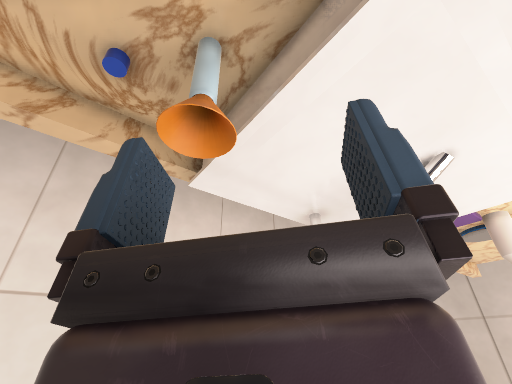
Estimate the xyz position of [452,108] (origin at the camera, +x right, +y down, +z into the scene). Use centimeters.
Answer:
(29.9, -12.7, 38.6)

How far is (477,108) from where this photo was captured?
387mm

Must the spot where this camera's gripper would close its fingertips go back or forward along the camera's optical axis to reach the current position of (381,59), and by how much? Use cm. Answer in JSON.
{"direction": "forward", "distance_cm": 18.8}

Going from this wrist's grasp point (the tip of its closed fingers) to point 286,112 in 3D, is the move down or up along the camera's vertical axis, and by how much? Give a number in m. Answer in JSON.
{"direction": "up", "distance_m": 0.100}

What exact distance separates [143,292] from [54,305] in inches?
38.01

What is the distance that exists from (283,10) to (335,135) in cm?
20.7

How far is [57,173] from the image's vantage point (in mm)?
919

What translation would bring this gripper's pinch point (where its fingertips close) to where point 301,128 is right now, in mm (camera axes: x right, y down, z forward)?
(79, -83, 289)

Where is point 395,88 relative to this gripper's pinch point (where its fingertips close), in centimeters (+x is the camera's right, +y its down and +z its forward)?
(19.8, -12.3, 22.5)

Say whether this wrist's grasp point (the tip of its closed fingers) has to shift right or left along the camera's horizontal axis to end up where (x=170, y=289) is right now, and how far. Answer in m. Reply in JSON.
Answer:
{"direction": "left", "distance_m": 0.018}

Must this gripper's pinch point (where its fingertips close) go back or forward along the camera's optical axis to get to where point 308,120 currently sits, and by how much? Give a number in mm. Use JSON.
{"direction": "forward", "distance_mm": 274}

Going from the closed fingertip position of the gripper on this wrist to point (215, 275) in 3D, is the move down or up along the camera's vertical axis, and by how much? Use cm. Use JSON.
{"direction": "down", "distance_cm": 4.2}

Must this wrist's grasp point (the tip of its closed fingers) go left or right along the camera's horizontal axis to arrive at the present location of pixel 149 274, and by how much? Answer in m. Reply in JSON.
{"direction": "left", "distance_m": 0.024}

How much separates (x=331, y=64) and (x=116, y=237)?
1.066 ft

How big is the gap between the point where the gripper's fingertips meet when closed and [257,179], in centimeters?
41.8

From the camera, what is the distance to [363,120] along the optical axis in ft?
0.327

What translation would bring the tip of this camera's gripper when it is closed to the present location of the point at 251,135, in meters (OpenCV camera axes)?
(-0.004, -0.074, 0.301)

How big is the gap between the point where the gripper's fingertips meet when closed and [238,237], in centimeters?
6.9

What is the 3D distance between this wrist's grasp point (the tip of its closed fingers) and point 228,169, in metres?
0.389

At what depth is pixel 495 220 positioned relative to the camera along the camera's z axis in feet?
3.278
